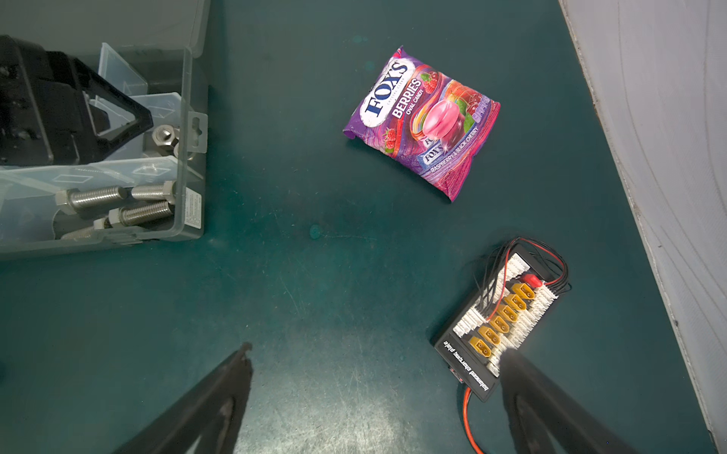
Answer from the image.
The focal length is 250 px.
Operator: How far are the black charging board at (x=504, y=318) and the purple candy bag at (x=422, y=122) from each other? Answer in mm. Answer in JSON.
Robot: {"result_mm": 212}
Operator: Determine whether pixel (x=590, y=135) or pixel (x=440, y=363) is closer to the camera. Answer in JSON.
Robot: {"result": "pixel (x=440, y=363)"}
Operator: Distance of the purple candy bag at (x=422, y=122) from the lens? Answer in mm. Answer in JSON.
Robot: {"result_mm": 289}
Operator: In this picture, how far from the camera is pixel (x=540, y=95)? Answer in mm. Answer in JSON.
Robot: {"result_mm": 345}
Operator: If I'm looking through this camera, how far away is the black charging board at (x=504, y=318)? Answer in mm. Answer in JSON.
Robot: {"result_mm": 257}
